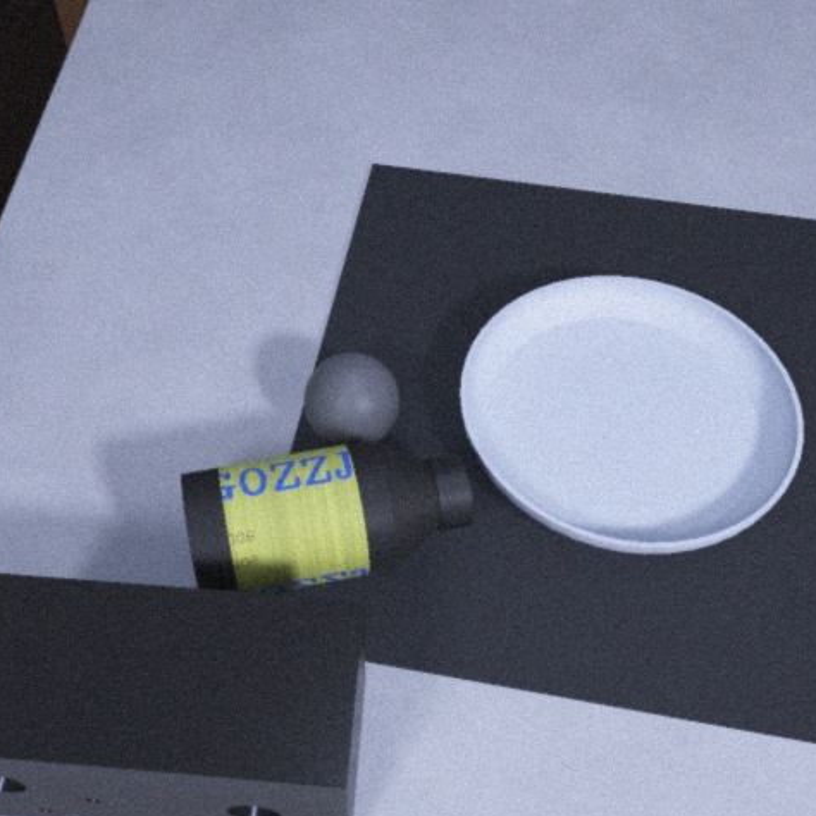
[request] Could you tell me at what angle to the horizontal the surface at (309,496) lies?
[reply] 13 deg
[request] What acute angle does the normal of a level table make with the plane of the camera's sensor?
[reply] 53 deg
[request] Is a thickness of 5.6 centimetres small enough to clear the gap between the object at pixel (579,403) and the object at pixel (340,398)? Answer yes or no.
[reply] no
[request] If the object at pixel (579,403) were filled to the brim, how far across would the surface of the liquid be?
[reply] 14.6 centimetres
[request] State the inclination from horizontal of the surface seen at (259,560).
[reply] 59 deg
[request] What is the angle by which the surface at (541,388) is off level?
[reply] 0 deg
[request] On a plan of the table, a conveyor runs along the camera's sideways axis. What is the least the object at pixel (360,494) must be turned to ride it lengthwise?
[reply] 13 deg
